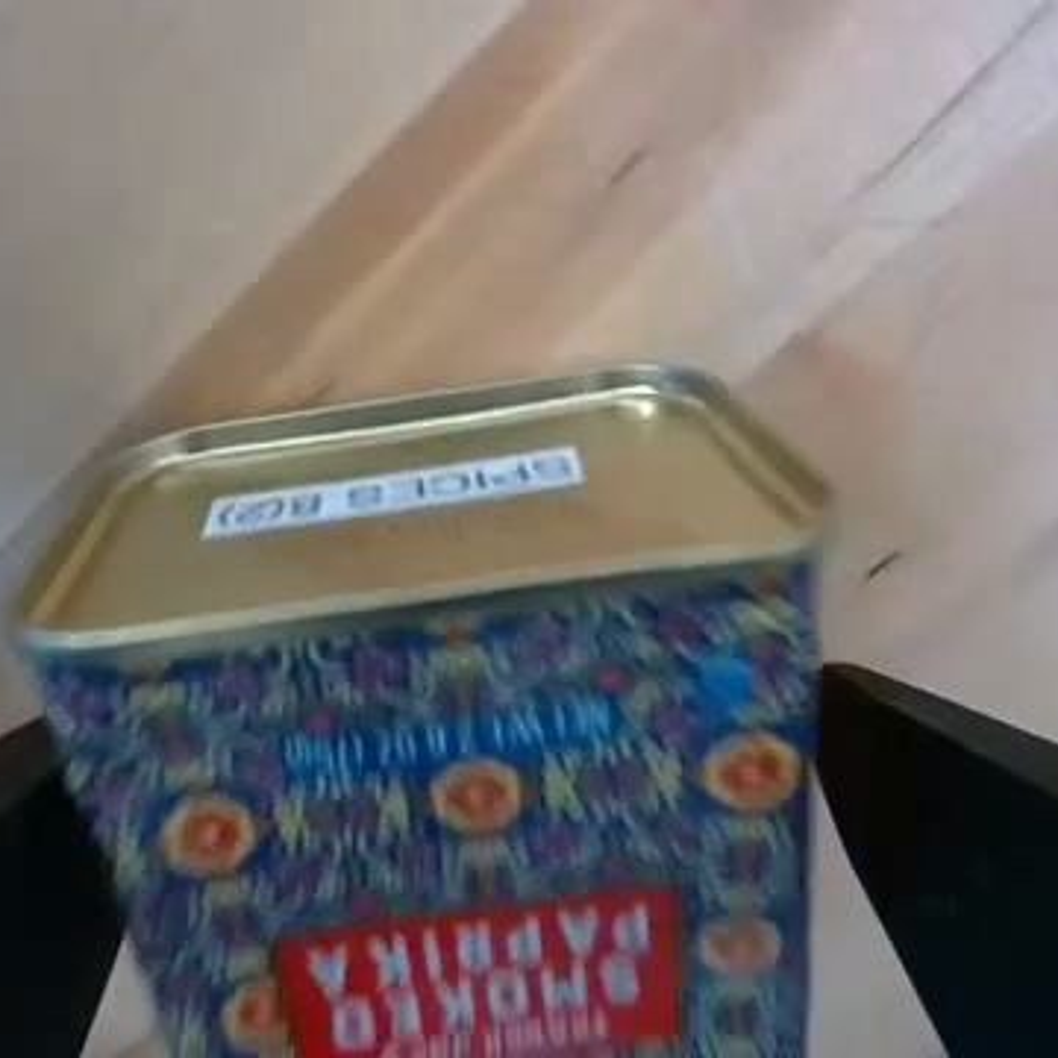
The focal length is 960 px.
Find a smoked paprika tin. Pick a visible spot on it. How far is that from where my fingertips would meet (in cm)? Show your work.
Where the fingertips would meet: at (496, 704), depth: about 11.0 cm
Smoked paprika tin: at (430, 733), depth: about 7.4 cm
Forward = object depth - fingertip depth = 7.4 - 11.0 = -3.6 cm
Right of the fingertips: about -0.8 cm
Down from the fingertips: about -0.4 cm
Straight-line distance = sqrt(forward^2 + right^2 + down^2) = sqrt((-3.6)^2 + (-0.8)^2 + (-0.4)^2) = 3.7 cm
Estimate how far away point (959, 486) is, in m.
0.113
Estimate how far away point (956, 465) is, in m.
0.112
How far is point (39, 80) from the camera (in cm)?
9.1
